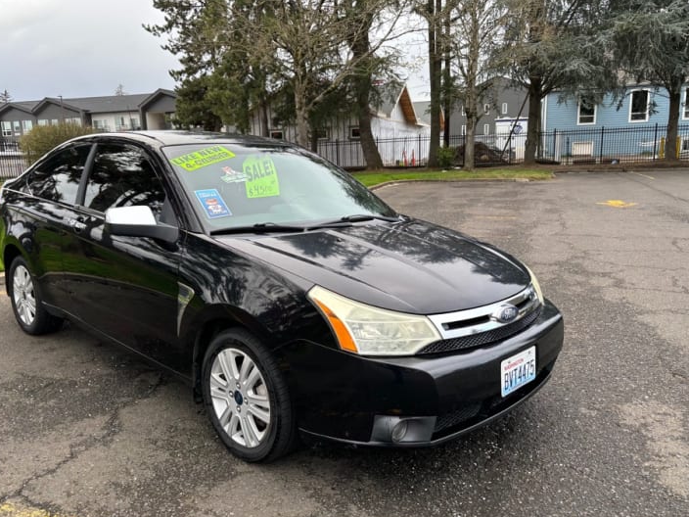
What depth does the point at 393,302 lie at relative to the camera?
97.4 inches

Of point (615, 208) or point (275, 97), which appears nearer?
point (615, 208)

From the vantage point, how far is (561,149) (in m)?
33.1

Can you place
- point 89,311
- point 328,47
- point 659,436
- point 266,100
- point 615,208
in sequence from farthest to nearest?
point 266,100 > point 328,47 > point 615,208 > point 89,311 > point 659,436

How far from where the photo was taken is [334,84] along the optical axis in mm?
18908

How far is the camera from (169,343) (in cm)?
311

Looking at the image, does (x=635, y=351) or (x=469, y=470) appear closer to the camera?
(x=469, y=470)

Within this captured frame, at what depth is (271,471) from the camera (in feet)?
8.97

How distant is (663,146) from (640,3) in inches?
380

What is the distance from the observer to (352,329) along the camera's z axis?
7.82ft

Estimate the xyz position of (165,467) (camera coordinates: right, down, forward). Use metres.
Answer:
(-0.89, 1.04, 2.79)

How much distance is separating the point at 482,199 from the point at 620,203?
300 centimetres

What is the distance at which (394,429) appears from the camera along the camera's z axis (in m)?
2.37

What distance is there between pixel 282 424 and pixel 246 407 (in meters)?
0.28

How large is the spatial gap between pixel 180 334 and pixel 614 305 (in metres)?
4.07

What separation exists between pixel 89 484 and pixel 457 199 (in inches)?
478

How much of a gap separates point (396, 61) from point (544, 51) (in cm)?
583

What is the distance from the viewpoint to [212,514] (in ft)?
7.96

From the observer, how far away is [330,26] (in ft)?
56.6

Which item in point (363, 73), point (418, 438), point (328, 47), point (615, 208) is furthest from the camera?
point (363, 73)

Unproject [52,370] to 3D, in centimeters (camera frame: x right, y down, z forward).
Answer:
(-207, 79, 397)

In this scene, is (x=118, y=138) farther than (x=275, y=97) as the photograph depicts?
No

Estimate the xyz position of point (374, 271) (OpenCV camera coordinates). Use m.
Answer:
(0.14, 0.06, 2.70)
